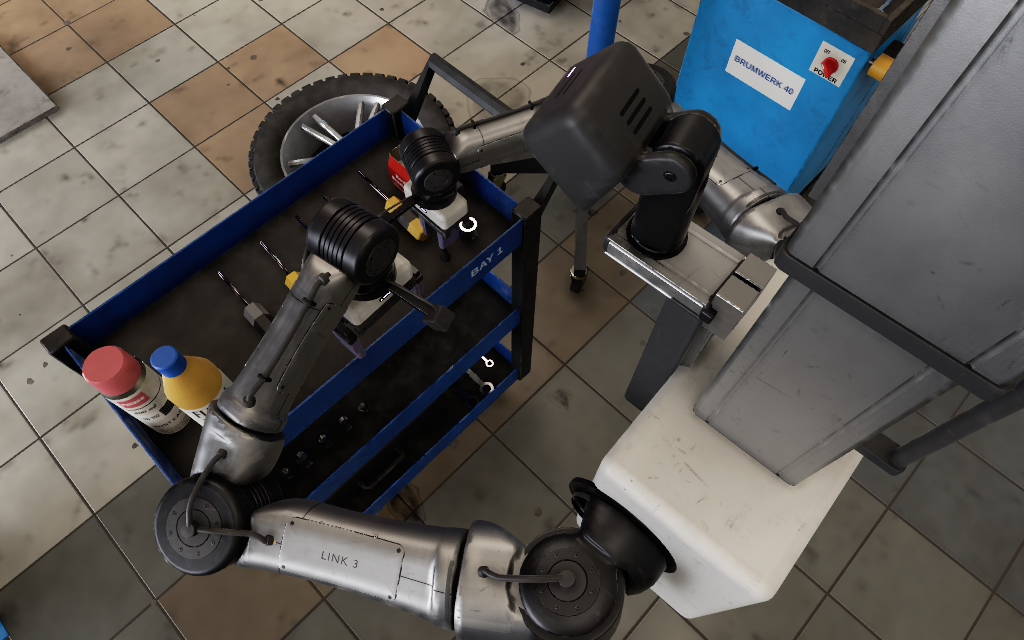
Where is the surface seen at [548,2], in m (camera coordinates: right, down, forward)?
(0.146, -1.266, 2.641)

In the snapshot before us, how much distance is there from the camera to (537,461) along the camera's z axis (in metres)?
1.830

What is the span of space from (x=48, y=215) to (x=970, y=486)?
293.3 centimetres

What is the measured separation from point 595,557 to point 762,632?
128.5 centimetres

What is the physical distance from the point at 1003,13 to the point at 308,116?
217.3 centimetres

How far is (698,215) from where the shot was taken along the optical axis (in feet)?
7.263

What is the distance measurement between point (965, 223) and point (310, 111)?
84.62 inches

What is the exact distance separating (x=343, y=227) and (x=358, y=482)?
108.0cm

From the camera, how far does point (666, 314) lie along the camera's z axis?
0.568m

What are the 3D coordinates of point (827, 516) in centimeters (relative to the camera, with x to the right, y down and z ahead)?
(84.1, 52.4, 176.5)

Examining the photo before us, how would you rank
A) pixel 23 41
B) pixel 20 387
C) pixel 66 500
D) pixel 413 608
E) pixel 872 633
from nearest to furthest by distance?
pixel 413 608, pixel 872 633, pixel 66 500, pixel 20 387, pixel 23 41

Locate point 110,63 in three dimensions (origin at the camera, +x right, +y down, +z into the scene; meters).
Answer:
(-1.536, -0.981, 2.532)

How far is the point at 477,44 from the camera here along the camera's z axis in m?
2.586

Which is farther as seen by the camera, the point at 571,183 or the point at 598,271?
the point at 598,271

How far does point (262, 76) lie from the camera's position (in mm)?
2503

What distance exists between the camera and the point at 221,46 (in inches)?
101.44

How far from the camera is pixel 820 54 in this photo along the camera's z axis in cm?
166.0

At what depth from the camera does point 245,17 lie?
2653 millimetres

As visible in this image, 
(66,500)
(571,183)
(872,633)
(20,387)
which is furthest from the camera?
(20,387)

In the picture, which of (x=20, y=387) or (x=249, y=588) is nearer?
(x=249, y=588)

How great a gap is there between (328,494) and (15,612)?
1.015m

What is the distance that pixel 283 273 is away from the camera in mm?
1175

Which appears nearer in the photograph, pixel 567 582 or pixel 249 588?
pixel 567 582
